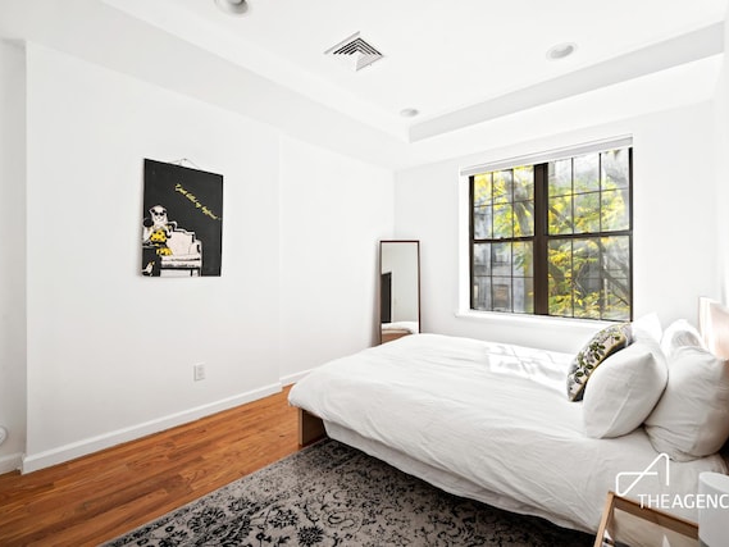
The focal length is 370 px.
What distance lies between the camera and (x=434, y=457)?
1648mm

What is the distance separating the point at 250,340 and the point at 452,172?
2.78 meters

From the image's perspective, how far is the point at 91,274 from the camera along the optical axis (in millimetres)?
2350

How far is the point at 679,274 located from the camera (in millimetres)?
2811

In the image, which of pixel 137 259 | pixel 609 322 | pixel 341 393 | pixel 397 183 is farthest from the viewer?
pixel 397 183

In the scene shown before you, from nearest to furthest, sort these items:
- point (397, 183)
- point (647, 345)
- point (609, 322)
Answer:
1. point (647, 345)
2. point (609, 322)
3. point (397, 183)

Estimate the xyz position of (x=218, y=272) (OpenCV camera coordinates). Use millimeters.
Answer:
(-1140, -10, 2947)

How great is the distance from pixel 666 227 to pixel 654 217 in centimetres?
12

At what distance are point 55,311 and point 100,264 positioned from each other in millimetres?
356

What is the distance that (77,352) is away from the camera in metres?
2.31

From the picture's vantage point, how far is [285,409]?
3.02 m

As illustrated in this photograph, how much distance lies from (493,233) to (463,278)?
0.59 m

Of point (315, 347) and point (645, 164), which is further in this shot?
point (315, 347)

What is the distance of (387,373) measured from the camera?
7.27 ft

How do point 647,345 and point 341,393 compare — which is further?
point 341,393

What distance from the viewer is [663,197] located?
2.88 metres

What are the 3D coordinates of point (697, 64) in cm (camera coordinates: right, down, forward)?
(201, -126, 222)

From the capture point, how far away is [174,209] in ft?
8.86

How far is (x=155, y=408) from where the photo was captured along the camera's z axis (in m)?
2.64

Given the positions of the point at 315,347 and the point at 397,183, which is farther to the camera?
the point at 397,183

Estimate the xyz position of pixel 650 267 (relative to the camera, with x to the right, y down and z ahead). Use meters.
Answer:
(2.29, -0.05, 2.95)

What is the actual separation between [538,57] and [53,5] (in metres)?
2.78

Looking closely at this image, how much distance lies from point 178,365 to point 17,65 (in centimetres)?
204
